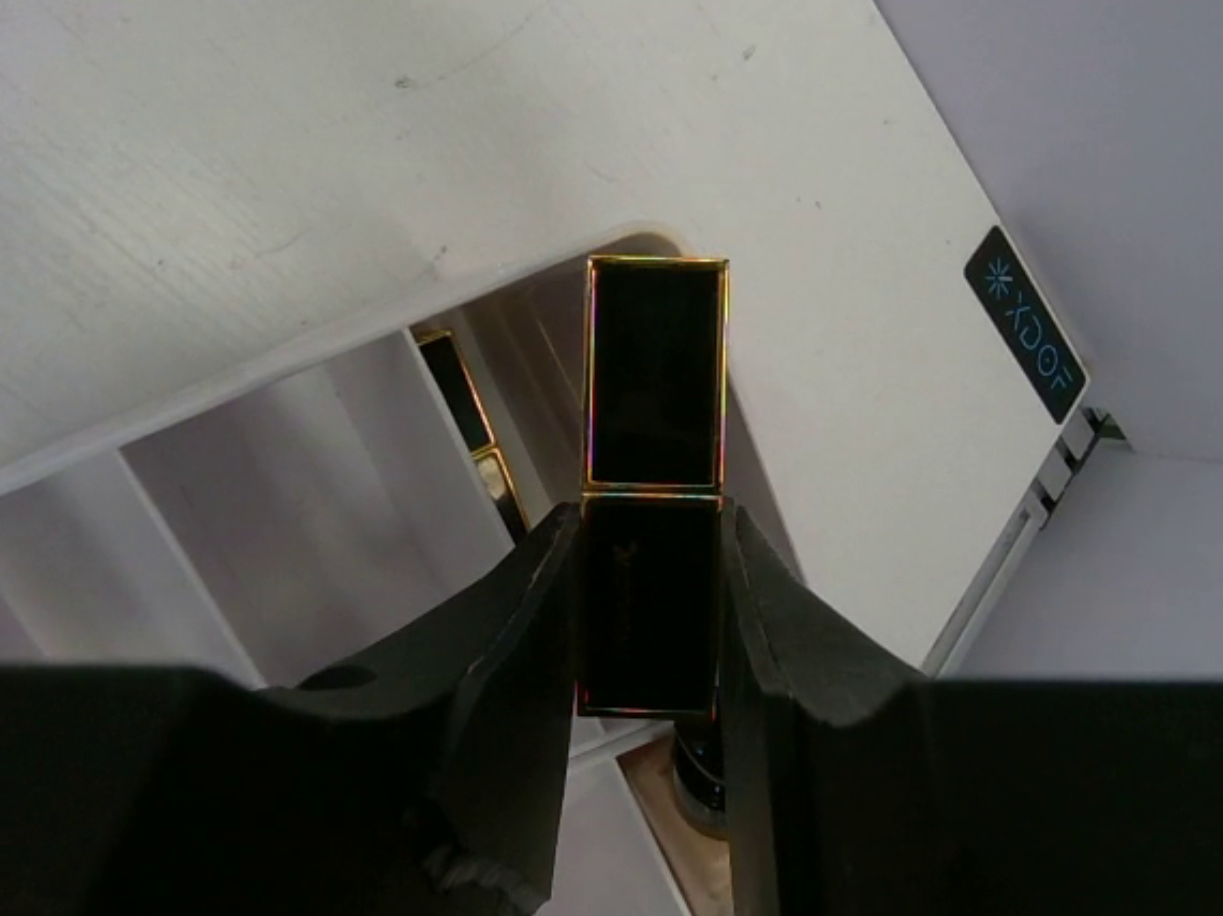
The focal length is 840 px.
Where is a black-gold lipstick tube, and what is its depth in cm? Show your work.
Pixel: (655, 395)
Edges: (646, 716), (658, 259)
Span in the image = sqrt((658 - 646)**2 + (716 - 259)**2) = 457 px
Actual span ~ 7.4 cm
Distance = focal length * actual span / span in the image = 840 * 7.4 / 457 = 13.6 cm
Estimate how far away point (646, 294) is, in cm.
13.5
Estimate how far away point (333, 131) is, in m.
0.242
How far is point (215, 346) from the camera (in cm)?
23.1
